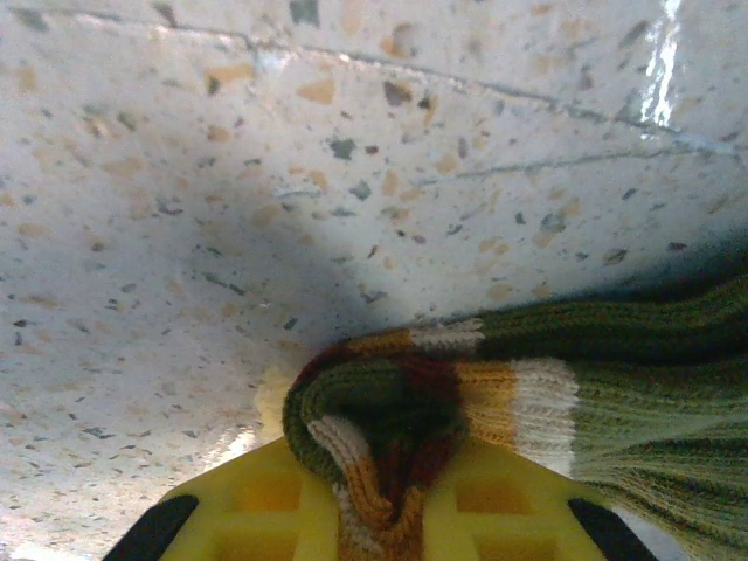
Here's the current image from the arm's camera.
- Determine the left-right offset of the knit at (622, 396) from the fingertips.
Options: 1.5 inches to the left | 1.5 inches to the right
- 1.5 inches to the right
